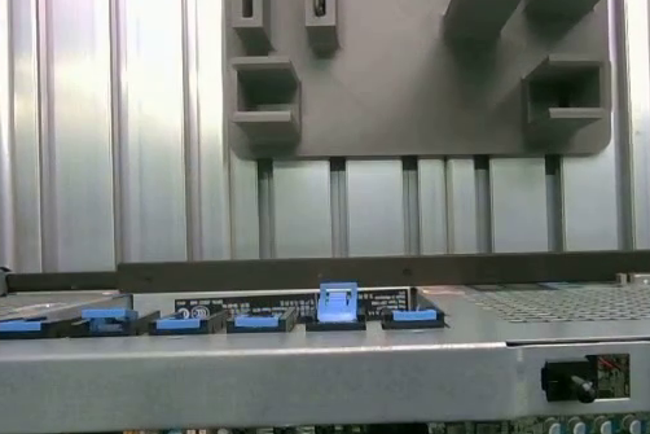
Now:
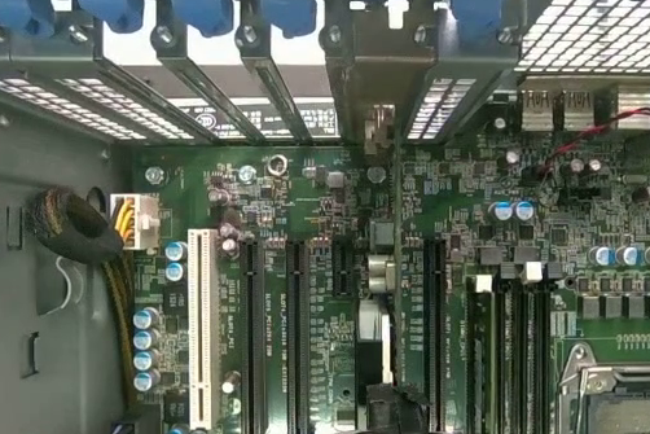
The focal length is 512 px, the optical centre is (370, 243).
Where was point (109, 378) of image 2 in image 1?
out of view
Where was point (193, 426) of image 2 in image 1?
out of view
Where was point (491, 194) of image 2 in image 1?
hidden
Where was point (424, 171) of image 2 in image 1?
hidden
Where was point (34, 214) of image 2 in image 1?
out of view
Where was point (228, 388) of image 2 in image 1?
out of view
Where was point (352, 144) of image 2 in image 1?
hidden
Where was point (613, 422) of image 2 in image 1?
out of view
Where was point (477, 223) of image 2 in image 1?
hidden
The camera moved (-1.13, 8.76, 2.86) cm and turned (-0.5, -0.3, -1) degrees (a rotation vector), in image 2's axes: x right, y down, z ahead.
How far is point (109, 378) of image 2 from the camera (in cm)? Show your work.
In image 1: out of view, so can't triangulate
Depth by eye ~ 21.9 cm
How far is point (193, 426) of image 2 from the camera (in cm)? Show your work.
In image 1: out of view, so can't triangulate
Depth by eye ~ 21.8 cm
